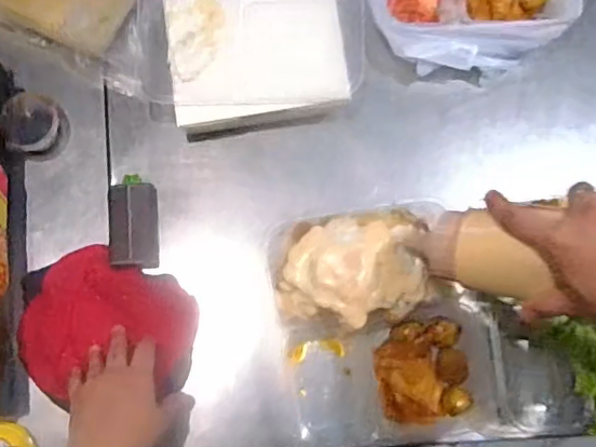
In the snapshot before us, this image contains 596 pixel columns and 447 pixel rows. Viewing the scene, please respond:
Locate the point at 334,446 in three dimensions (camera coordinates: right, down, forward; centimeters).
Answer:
(3.2, 20.7, 57.6)

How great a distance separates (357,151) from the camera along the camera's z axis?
0.662m

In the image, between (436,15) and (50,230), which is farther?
(436,15)

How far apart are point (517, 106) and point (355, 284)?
0.265m

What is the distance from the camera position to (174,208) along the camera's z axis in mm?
629

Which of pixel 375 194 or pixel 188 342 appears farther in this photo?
pixel 375 194

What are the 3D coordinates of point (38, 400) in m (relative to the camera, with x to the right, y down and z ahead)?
(-0.254, 0.173, 0.569)

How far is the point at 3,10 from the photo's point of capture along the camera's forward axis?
0.647 meters

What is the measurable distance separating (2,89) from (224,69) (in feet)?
0.800

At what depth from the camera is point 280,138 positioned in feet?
2.154

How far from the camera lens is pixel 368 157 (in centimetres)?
66.7

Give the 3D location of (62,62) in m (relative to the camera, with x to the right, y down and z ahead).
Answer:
(-0.252, -0.171, 0.654)

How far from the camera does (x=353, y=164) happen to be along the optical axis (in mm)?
663

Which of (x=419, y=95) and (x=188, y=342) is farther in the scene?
(x=419, y=95)

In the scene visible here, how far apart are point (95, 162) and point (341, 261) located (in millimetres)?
274

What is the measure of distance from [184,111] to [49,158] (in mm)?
154

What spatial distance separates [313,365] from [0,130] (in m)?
0.393

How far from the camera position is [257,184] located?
25.42 inches

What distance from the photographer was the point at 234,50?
627 mm

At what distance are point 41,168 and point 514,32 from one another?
488mm

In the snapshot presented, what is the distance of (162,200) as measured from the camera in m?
0.628
